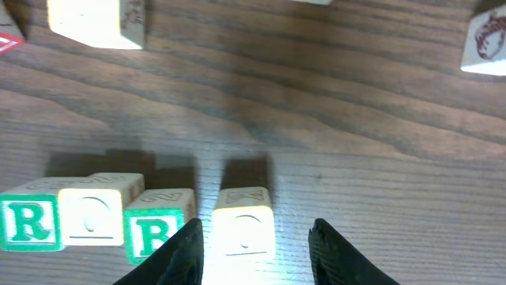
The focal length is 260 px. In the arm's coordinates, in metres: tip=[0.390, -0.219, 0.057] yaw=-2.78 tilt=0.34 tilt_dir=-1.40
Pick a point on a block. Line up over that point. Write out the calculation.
Block: at (160, 210)
Where the gripper would land: (248, 199)
Offset right in the image ≈ -0.044 m
Offset up in the image ≈ -0.005 m
Image right, in the arm's axes = (cos(yaw), sin(yaw)) = (cos(-2.78), sin(-2.78)) = (-0.935, -0.354)
Image up, in the arm's axes = (-sin(yaw), cos(yaw)) = (0.354, -0.935)
Move = offset right · image right + offset up · image up = -0.044 · (-0.935, -0.354) + (-0.005) · (0.354, -0.935) = (0.039, 0.020) m
Goal = tip + move = (0.390, -0.219) + (0.039, 0.020) = (0.429, -0.199) m
Distance to move = √(0.039² + 0.020²) = 0.044 m
Lined up before the move (within 0.02 m)? 0.044 ≥ 0.02, so no
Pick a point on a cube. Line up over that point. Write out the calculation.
Cube: at (103, 23)
Where the gripper would land: (248, 199)
Offset right in the image ≈ -0.066 m
Offset up in the image ≈ 0.084 m
Image right, in the arm's axes = (cos(yaw), sin(yaw)) = (cos(-2.78), sin(-2.78)) = (-0.935, -0.354)
Image up, in the arm's axes = (-sin(yaw), cos(yaw)) = (0.354, -0.935)
Move = offset right · image right + offset up · image up = -0.066 · (-0.935, -0.354) + 0.084 · (0.354, -0.935) = (0.091, -0.055) m
Goal = tip + move = (0.390, -0.219) + (0.091, -0.055) = (0.481, -0.274) m
Distance to move = √(0.091² + (-0.055)²) = 0.106 m
Lined up before the move (within 0.02 m)? 0.106 ≥ 0.02, so no
